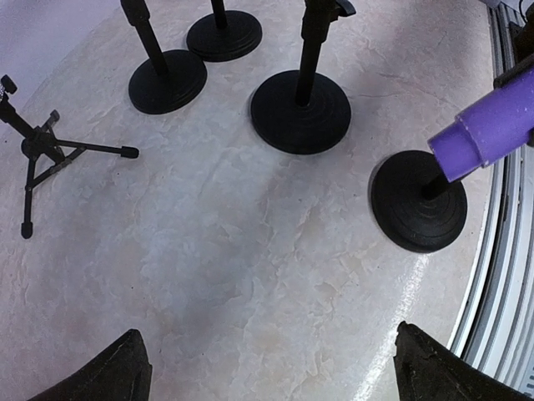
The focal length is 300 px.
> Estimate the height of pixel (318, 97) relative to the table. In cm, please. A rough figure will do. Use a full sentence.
Relative to the table, the height of pixel (318, 97) is 2 cm.
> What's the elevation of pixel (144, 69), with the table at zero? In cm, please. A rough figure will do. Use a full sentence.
Pixel (144, 69) is 2 cm above the table.
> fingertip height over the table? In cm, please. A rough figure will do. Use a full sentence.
The fingertips are 17 cm off the table.
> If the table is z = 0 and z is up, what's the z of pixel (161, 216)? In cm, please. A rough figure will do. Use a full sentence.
Measured up from the table, pixel (161, 216) is at 0 cm.
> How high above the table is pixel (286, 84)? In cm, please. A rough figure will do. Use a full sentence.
Relative to the table, the height of pixel (286, 84) is 2 cm.
